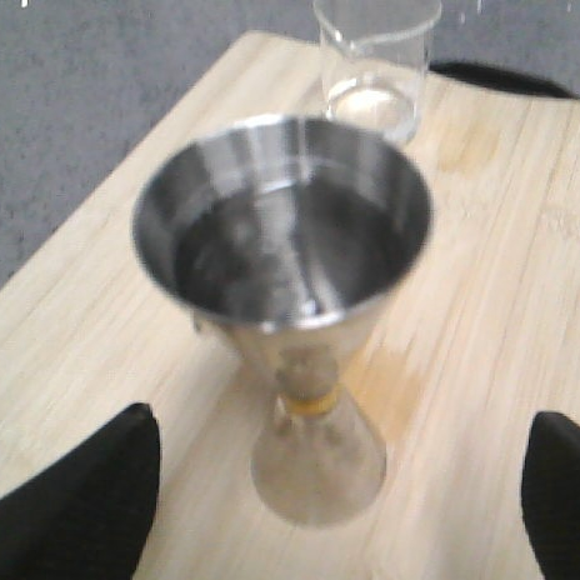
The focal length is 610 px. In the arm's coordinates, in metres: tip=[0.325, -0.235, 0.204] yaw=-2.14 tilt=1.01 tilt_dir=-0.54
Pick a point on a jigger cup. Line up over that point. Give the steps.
Jigger cup: pixel (284, 225)
Spot straight below the gripper: (346, 549)
Gap right in the picture ≈ -0.014 m
Gap up in the picture ≈ 0.046 m
Picture right, in the arm's axes = (cos(yaw), sin(yaw)) = (cos(-2.14), sin(-2.14)) = (-0.539, -0.842)
Picture up, in the arm's axes = (-sin(yaw), cos(yaw)) = (0.842, -0.539)
Move = gap right × picture right + gap up × picture up = -0.014 × (-0.539, -0.842) + 0.046 × (0.842, -0.539) = (0.046, -0.013) m
Target = tip + move = (0.325, -0.235) + (0.046, -0.013) = (0.371, -0.248) m
Distance to move = √(0.046² + (-0.013)²) = 0.048 m
Lined up already (within 0.02 m)? 0.048 ≥ 0.02, so no
